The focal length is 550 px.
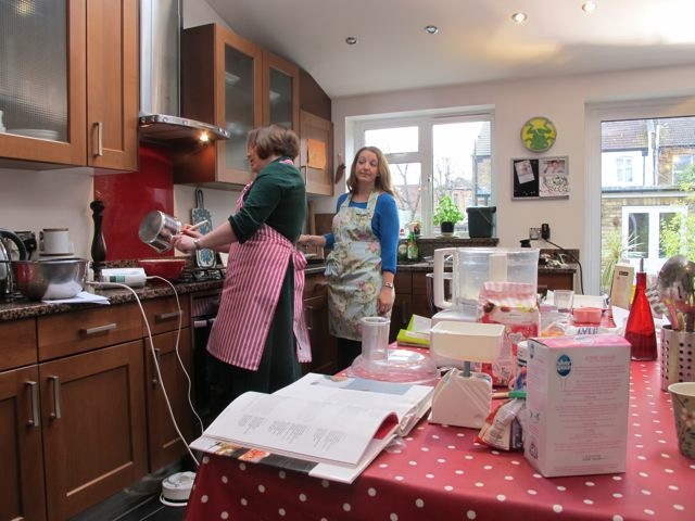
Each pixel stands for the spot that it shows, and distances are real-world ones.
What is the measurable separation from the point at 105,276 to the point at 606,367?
6.17 feet

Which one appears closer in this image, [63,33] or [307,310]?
[63,33]

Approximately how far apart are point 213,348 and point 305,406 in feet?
4.51

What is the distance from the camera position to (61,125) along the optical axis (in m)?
2.06

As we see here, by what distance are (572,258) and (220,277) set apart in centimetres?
231

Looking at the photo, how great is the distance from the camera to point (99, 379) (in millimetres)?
1872

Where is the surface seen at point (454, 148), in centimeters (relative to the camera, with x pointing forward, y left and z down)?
(404, -79, -83)

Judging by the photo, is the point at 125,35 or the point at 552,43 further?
the point at 552,43

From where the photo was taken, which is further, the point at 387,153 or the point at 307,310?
the point at 387,153

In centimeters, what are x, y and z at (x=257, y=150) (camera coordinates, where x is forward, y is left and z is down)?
(211, 34, -42)

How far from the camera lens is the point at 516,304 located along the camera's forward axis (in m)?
1.10

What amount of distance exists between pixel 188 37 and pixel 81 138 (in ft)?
3.51

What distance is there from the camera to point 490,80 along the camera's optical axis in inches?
146

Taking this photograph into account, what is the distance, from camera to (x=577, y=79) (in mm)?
3539

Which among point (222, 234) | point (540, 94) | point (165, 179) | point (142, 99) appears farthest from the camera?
point (540, 94)

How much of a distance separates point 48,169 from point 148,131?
49 cm

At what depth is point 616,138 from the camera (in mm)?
3701

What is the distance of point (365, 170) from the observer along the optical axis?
243 centimetres

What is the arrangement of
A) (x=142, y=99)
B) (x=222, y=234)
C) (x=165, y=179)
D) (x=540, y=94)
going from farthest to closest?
1. (x=540, y=94)
2. (x=165, y=179)
3. (x=142, y=99)
4. (x=222, y=234)

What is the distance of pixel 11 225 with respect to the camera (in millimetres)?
2195

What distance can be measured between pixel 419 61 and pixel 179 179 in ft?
5.64

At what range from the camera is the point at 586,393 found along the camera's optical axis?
70cm

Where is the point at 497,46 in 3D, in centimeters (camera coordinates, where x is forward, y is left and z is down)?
(331, -90, -129)
